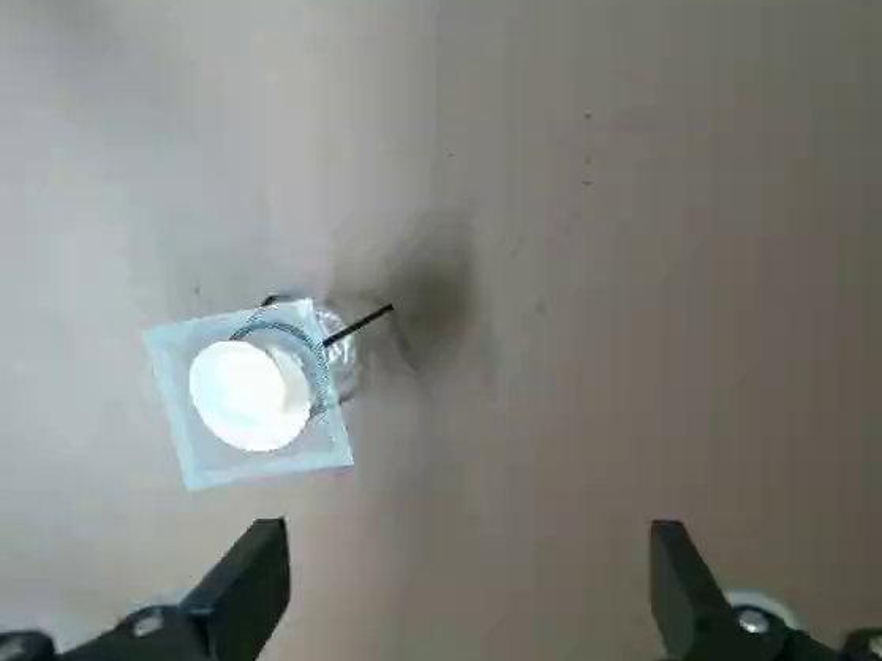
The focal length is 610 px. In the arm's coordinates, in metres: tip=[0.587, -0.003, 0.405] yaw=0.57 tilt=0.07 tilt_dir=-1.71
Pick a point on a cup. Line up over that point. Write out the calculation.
Cup: at (250, 383)
Going straight down, the gripper lands at: (520, 297)
Offset right in the picture ≈ -0.183 m
Offset up in the picture ≈ -0.039 m
Picture right, in the arm's axes = (cos(yaw), sin(yaw)) = (cos(0.57), sin(0.57)) = (0.842, 0.540)
Picture up, in the arm's axes = (-sin(yaw), cos(yaw)) = (-0.540, 0.842)
Move = offset right * picture right + offset up * picture up = -0.183 * (0.842, 0.540) + (-0.039) * (-0.540, 0.842) = (-0.133, -0.132) m
Goal = tip + move = (0.587, -0.003) + (-0.133, -0.132) = (0.454, -0.135) m
Distance to move = sqrt((-0.133)^2 + (-0.132)^2) = 0.187 m
Lined up before the move (within 0.02 m)? 0.187 >= 0.02, so no
